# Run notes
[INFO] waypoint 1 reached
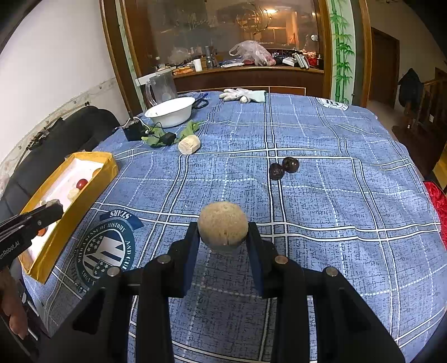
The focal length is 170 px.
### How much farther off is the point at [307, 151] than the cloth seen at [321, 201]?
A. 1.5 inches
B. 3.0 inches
B

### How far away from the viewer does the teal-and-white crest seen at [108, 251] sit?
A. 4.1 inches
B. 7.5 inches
B

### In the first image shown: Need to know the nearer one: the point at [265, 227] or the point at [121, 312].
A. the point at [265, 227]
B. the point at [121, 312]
B

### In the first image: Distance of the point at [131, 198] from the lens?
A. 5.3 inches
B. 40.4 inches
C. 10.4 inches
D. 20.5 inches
C

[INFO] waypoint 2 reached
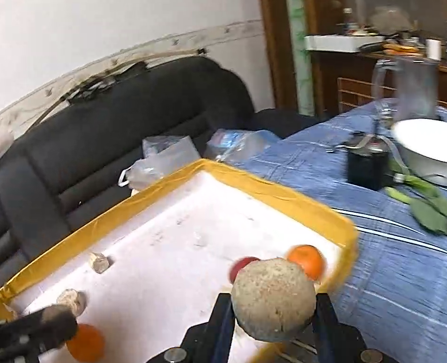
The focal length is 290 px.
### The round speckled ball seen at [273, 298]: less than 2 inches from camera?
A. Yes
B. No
B

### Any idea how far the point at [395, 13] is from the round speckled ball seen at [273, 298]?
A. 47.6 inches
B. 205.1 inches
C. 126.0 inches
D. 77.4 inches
A

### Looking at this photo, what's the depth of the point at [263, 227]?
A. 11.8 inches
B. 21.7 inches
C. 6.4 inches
A

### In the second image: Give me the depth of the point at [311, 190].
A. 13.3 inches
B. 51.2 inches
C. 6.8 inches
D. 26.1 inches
A

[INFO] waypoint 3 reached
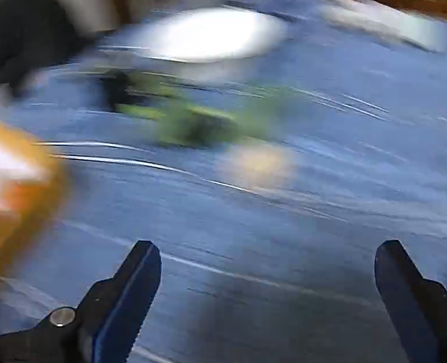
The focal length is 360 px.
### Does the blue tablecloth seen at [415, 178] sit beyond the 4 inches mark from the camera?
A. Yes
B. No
A

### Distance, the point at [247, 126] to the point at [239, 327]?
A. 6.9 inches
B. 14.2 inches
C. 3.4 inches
A

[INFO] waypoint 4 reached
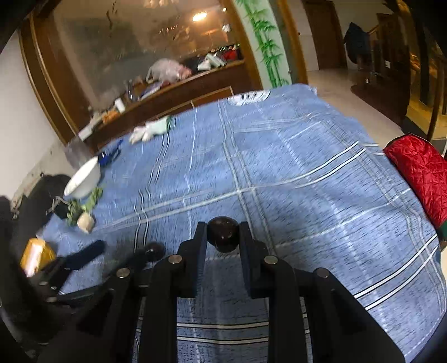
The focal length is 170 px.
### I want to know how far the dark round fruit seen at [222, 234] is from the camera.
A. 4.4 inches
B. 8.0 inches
A

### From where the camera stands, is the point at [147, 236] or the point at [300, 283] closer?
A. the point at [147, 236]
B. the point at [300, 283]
B

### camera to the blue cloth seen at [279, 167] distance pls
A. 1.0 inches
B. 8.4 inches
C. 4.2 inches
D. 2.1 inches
B

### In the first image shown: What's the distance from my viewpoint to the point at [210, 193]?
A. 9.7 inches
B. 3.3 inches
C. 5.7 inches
A

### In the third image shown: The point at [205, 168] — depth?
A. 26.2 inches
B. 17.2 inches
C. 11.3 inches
C

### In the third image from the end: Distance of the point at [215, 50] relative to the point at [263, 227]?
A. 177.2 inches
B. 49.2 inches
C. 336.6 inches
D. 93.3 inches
B

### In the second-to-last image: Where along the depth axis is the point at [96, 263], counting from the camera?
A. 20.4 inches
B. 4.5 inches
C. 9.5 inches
C

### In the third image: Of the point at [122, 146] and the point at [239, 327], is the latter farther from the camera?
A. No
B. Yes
A

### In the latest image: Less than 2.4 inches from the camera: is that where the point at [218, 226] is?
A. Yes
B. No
B

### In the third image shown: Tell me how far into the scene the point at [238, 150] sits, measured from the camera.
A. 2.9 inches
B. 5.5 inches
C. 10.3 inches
C

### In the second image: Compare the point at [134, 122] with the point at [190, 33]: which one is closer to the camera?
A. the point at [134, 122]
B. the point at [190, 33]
A

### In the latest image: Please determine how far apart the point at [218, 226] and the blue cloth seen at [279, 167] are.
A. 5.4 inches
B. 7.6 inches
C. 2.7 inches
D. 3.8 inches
A

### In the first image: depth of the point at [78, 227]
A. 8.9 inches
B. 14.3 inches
A

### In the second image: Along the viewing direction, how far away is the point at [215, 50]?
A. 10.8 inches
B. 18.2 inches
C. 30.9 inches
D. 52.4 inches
D

